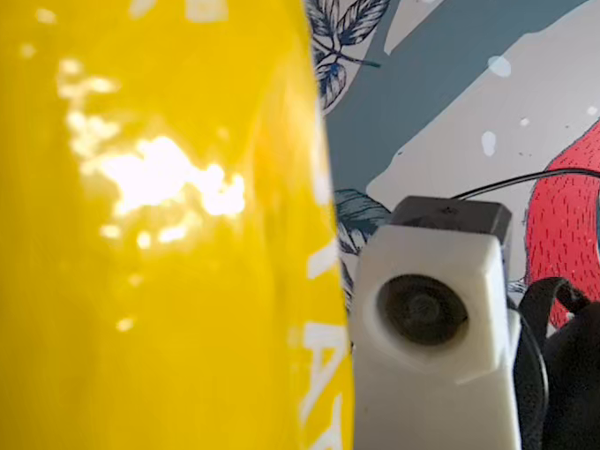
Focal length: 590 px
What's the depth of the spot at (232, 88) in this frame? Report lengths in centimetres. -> 6.4 cm
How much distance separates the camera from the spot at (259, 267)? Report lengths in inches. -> 2.7 in
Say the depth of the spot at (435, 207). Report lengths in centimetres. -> 17.8 cm
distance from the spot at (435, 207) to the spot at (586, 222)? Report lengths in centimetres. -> 60.8 cm
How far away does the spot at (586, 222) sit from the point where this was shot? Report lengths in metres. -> 0.732 m
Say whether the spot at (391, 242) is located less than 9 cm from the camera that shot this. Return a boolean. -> False
